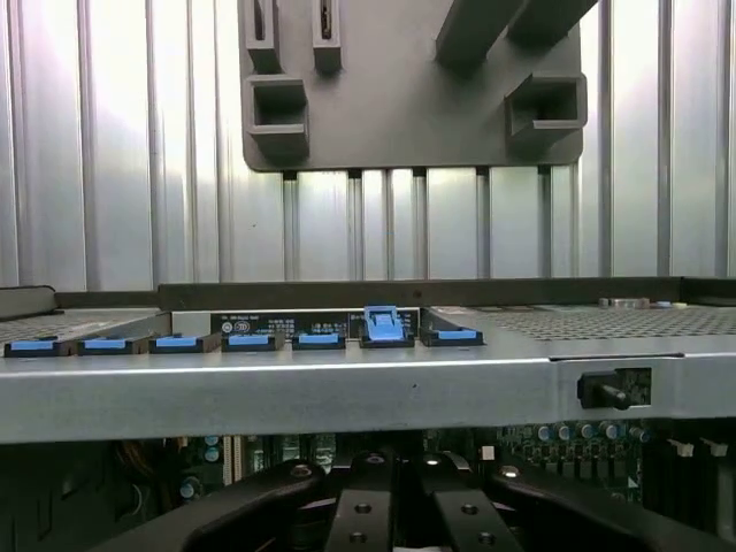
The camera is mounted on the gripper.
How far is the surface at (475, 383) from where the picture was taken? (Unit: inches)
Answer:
4.4 in
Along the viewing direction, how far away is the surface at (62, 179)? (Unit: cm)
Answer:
26.8 cm
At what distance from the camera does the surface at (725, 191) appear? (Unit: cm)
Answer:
28.9 cm
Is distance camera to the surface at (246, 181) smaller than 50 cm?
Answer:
Yes
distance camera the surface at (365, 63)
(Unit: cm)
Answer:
27.1 cm
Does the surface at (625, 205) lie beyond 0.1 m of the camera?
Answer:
Yes
